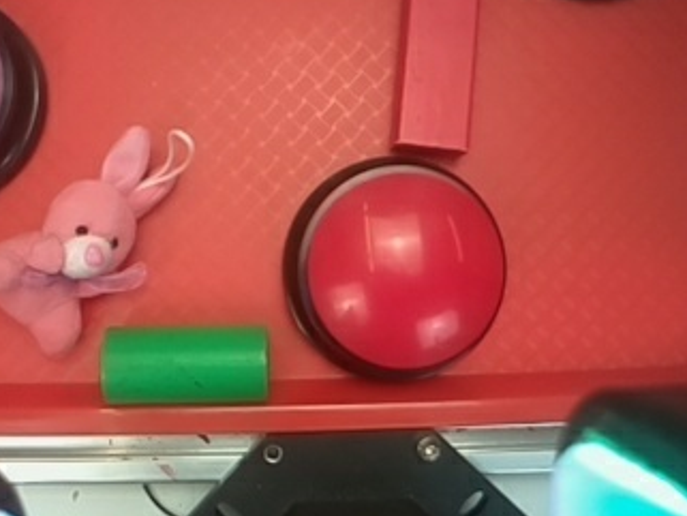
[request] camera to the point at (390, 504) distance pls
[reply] The depth is 26.1 centimeters.
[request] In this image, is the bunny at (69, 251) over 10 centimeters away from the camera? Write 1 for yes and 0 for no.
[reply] 1
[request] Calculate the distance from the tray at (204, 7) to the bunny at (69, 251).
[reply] Best guess: 11.6 centimeters.
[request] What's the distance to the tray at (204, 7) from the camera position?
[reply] Roughly 28.5 centimeters.
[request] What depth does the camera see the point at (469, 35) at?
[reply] Roughly 28.1 centimeters from the viewpoint.
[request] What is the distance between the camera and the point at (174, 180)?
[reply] Somewhere near 27.3 centimeters.
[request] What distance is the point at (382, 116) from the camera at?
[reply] Approximately 28.9 centimeters.
